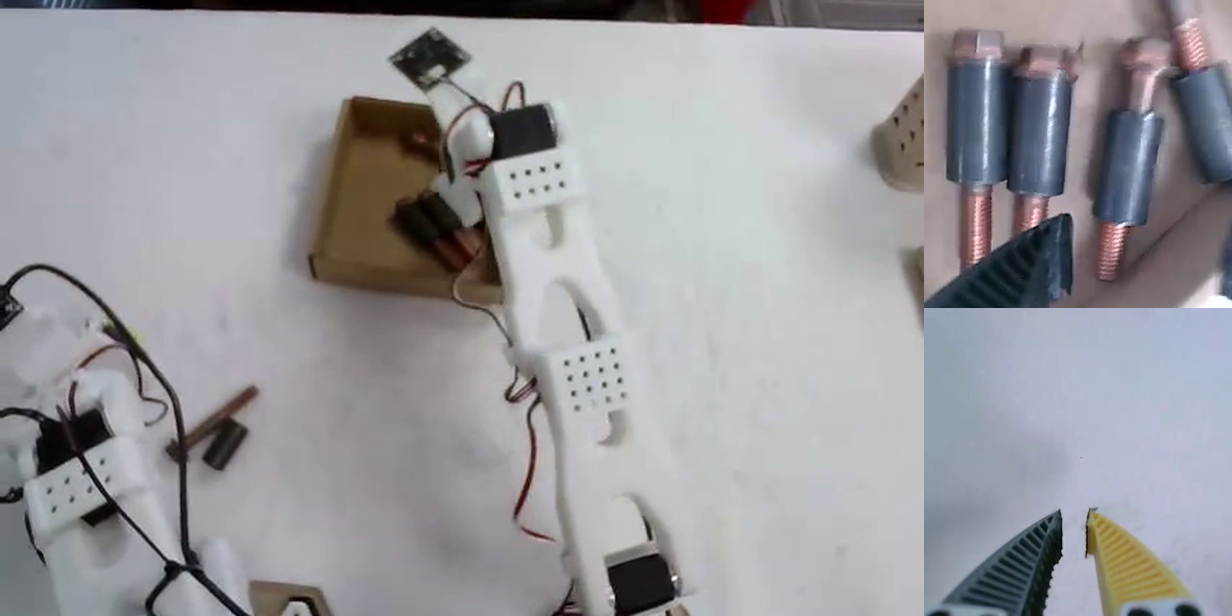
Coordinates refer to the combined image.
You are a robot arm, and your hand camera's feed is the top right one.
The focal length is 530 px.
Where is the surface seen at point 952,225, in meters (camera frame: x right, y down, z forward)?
(-0.041, 0.024, 0.178)

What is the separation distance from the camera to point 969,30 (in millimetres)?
167

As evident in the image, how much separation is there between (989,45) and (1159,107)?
58 millimetres

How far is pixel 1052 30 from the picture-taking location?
170 mm

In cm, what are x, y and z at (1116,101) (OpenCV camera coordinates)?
(1.3, -1.7, 17.6)

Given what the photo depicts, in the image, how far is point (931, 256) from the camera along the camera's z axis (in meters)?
0.179

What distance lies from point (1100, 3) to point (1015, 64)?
34 millimetres

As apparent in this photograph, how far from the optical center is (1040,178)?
0.164 metres

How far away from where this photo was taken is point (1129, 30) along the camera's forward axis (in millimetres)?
172

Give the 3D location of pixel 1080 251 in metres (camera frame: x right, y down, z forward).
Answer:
(0.001, 0.033, 0.183)

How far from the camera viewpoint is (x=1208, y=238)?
16.5 cm

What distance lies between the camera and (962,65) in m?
0.159

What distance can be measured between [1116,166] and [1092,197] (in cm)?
1.8

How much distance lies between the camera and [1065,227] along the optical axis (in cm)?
13.0

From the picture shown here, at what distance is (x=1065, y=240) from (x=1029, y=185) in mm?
38

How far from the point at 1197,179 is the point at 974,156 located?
7.5 centimetres

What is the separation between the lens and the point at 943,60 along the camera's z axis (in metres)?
0.169

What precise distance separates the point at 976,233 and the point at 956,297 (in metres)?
0.073
